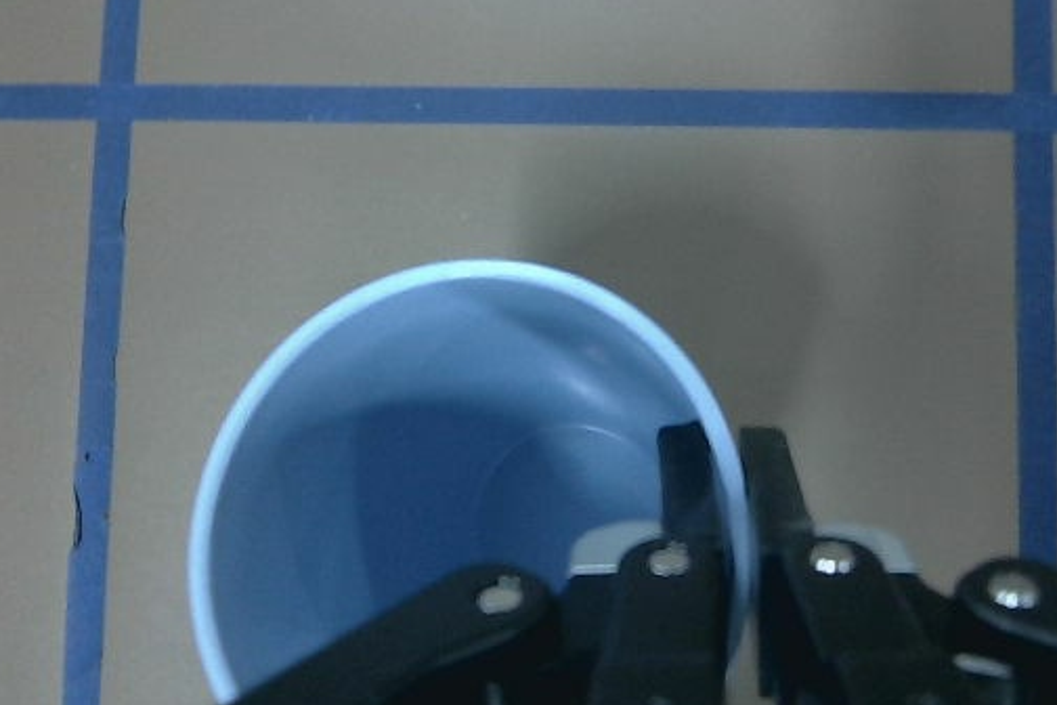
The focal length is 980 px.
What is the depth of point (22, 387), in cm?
25.6
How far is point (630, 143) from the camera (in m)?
0.253
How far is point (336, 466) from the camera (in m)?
0.172
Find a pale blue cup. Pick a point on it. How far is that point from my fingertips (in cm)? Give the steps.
Where the fingertips would meet: pixel (725, 494), depth ≈ 15.9 cm
Pale blue cup: pixel (389, 471), depth ≈ 18.8 cm
Forward = object depth - fingertip depth = 18.8 - 15.9 = 2.9 cm
Right of the fingertips ≈ -6.2 cm
Down from the fingertips ≈ 0.2 cm
Total distance = √(forward² + right² + down²) = √(2.9² + (-6.2)² + 0.2²) = 6.8 cm
